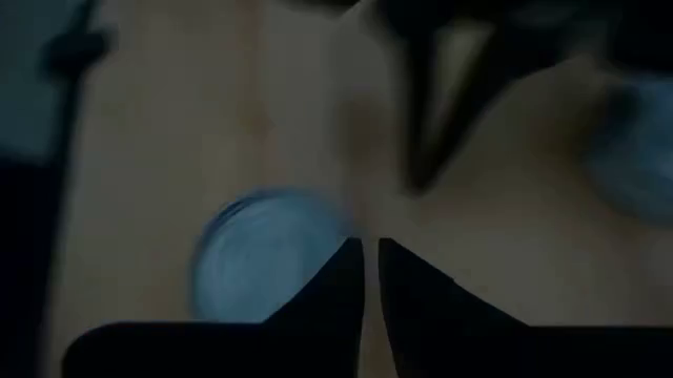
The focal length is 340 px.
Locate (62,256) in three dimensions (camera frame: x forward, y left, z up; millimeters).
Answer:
(223, 183, -44)

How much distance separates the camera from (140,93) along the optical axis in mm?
255

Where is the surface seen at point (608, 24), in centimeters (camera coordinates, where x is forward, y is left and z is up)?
(12.0, -9.6, 5.9)

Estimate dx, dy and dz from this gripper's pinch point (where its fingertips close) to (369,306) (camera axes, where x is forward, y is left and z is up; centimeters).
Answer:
(6.8, -0.6, -4.2)

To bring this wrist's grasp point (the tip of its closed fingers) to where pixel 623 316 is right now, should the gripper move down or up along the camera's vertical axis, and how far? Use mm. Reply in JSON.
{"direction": "down", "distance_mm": 39}

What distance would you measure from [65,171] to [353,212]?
0.216 meters

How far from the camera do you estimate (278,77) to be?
0.769 feet

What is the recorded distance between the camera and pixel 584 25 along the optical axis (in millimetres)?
118

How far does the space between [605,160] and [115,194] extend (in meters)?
0.297

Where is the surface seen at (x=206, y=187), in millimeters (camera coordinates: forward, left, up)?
(218, 84, 2)

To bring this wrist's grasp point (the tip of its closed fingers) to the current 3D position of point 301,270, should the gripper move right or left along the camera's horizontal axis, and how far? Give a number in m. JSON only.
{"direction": "left", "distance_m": 0.027}

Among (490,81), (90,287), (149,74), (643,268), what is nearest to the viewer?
(490,81)

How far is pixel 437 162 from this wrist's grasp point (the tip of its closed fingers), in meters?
0.062

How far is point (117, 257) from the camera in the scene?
0.706 feet

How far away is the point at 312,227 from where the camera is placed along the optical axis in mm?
161

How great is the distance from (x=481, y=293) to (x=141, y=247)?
201mm

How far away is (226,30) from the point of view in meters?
0.258

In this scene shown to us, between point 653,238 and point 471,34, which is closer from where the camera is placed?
point 653,238

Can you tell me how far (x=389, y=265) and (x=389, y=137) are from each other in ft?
0.430

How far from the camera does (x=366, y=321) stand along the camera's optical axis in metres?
0.175

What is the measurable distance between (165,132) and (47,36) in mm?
173

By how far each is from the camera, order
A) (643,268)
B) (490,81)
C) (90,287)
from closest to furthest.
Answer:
(490,81)
(643,268)
(90,287)

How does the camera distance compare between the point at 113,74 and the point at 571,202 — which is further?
the point at 113,74

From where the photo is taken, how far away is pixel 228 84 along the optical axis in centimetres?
24.1

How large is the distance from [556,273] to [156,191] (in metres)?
0.239

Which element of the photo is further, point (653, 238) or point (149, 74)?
point (149, 74)

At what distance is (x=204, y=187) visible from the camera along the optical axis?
8.61 inches
